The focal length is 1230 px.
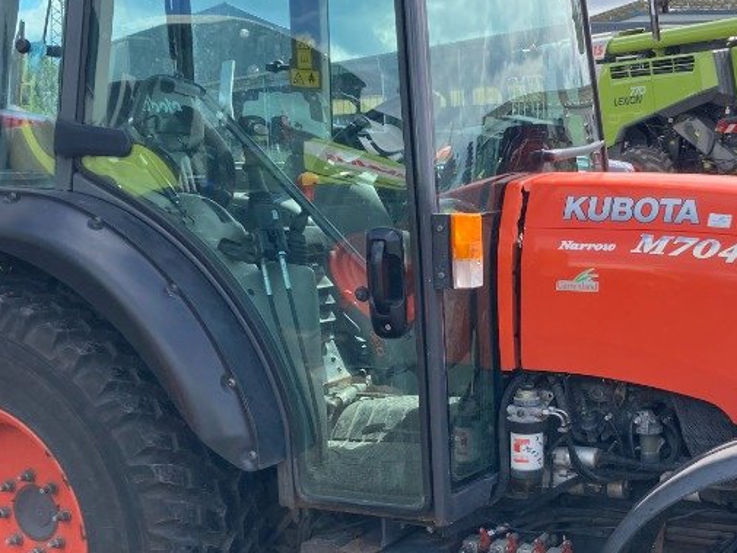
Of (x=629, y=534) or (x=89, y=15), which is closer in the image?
(x=629, y=534)

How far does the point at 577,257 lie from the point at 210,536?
118cm

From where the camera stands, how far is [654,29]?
381cm

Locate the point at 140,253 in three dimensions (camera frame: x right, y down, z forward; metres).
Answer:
(-0.57, -0.06, 3.24)

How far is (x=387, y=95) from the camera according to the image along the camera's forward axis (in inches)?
119

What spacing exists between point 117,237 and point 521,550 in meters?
1.31

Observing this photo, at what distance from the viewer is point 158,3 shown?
3344 millimetres

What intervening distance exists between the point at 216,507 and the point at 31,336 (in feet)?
2.14

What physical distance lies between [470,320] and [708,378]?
0.62 m

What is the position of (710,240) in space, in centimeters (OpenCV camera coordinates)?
(84, -9, 299)

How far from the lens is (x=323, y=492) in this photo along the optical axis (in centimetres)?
323

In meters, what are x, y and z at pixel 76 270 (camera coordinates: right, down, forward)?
(-0.73, -0.01, 3.24)

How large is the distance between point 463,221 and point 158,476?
1.01 m

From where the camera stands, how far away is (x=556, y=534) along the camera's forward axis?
10.4 feet

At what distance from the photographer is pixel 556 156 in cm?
344

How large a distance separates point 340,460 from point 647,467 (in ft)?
2.61

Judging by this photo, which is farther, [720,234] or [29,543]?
[29,543]

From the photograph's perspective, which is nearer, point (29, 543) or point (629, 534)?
point (629, 534)

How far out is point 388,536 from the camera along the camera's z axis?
3227mm

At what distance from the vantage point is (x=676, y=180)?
318cm

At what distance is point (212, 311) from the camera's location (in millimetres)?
3216
